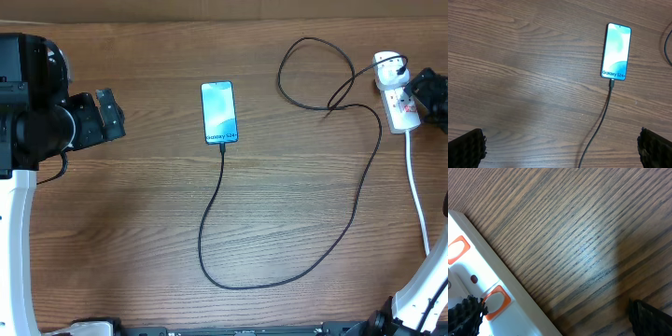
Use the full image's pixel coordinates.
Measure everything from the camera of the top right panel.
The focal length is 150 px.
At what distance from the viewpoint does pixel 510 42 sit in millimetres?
382

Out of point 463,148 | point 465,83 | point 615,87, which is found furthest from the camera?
point 615,87

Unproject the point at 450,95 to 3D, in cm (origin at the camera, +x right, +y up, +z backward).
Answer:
(-26.1, -2.7, -35.2)

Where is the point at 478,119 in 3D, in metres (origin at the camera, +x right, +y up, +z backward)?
(-0.199, -0.086, -0.364)

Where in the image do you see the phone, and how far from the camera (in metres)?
[616, 51], 0.433 metres

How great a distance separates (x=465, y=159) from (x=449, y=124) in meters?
0.351

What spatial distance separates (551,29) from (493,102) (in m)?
0.241

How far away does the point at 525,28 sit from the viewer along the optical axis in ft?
1.281

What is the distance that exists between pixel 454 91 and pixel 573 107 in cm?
29.8

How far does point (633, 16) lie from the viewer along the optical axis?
45.7 centimetres

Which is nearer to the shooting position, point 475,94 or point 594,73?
point 475,94

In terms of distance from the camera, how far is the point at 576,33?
41.9 centimetres

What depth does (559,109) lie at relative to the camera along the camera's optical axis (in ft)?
1.329

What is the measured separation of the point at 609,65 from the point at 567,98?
0.150 metres

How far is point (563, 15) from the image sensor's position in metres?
0.412

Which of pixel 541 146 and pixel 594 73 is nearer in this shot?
pixel 541 146

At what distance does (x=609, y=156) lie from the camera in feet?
1.422

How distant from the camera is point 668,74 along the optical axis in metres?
0.479
